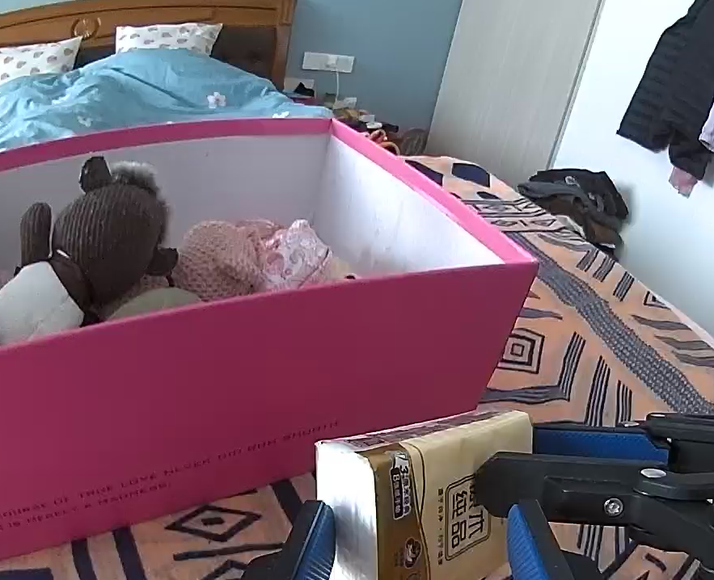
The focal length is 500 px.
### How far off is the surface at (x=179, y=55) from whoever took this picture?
1.595 metres.

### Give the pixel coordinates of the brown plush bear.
(x=107, y=238)

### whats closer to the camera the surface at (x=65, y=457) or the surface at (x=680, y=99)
The surface at (x=65, y=457).

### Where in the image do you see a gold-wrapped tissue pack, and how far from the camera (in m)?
(x=422, y=529), 0.114 metres

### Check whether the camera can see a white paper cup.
No.

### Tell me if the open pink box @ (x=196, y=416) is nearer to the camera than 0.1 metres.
No.

